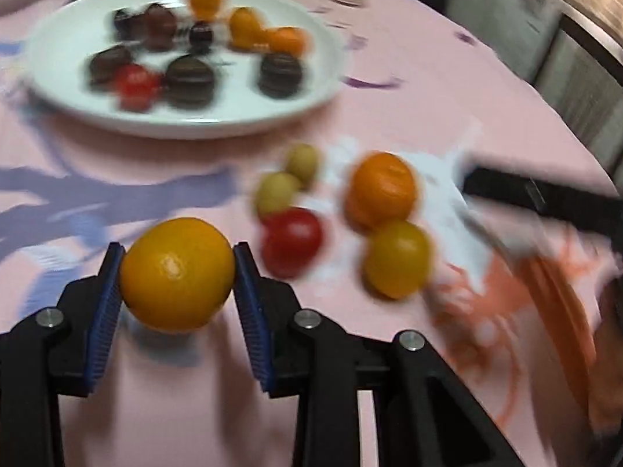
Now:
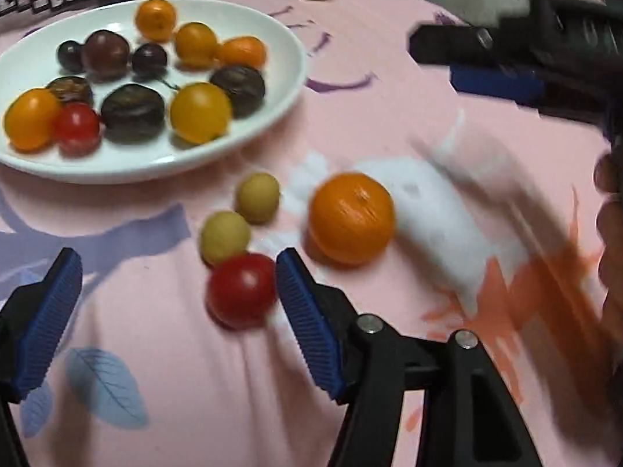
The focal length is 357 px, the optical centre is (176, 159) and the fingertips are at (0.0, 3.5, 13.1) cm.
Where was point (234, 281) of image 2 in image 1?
[287, 231]
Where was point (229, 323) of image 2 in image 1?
[281, 270]
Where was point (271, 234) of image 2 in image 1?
[309, 199]
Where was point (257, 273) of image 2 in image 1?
[308, 226]
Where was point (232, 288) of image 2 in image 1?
[285, 238]
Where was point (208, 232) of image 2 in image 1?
[263, 187]
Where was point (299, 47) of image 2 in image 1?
[337, 44]
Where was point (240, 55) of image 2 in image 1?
[285, 43]
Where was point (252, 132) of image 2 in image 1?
[298, 110]
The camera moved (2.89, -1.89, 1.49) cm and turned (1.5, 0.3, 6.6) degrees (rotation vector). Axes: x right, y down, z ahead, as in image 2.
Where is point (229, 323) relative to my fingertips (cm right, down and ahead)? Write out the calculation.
In image 1: (281, 270)
Lens distortion: large, but it mostly cancels out here
Corrected for the turn = (281, 270) rotated by (-1.5, -0.3, -6.6) degrees = (292, 267)
Parallax in x = 292 − 229 = 63 px
Pixels from centre = 292 − 176 = 116 px
Depth = (focal length × move right − pixels from centre × move ahead) / parallax = (357 × 2.89 − 116 × 1.49) / 63 = (1031.73 − 172.84) / 63 = 858.89 / 63 = 13.6 cm
Right of the camera ≈ 2.2 cm
Down from the camera ≈ 6.8 cm
Offset = (right, down, depth) − fingertips = (2.2, 6.8, 13.6) − (0.0, 3.5, 13.1) = (2.2, 3.3, 0.5) cm
Would closing now pinch that exact spot? no
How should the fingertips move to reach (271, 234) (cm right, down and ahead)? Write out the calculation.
In image 1: (309, 199)
Lens distortion: too large to triangulate
Estimated depth ≈ 17.2 cm
Right of the camera ≈ 4.8 cm
Down from the camera ≈ 3.8 cm
Offset = (right, down, depth) − fingertips = (4.8, 3.8, 17.2) − (0.0, 3.5, 13.1) = (4.8, 0.3, 4.1) cm
Would closing now pinch that exact spot? no
